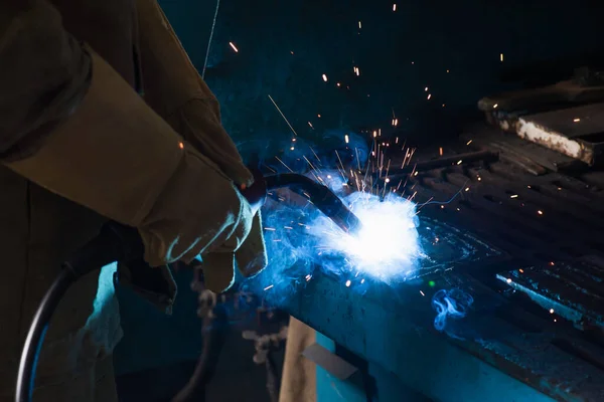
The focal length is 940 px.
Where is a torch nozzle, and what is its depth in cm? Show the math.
Position in the image: (317, 198)
Opposite edges: (265, 176), (360, 225)
Span in the image = √((360 - 265)² + (225 - 176)²) = 107 px
Actual span ≈ 15.0 cm
Depth = focal length · actual span / span in the image = 940 · 15.0 / 107 = 131.8 cm
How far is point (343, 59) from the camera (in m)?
1.862
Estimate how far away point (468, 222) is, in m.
1.417
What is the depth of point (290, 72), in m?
1.819
